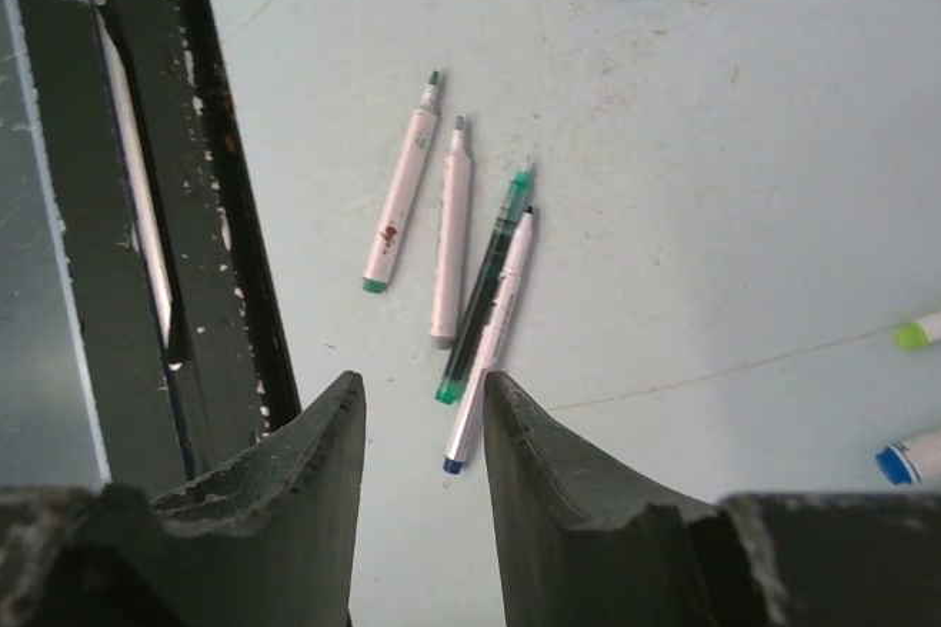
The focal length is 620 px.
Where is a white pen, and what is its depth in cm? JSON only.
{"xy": [376, 279], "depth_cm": 30.7}
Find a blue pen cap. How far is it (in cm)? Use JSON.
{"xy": [888, 457], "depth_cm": 23.6}
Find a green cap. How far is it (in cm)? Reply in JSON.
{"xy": [910, 333], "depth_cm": 23.4}
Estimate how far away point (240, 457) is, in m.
0.094
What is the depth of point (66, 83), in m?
0.382
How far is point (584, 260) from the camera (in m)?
0.282
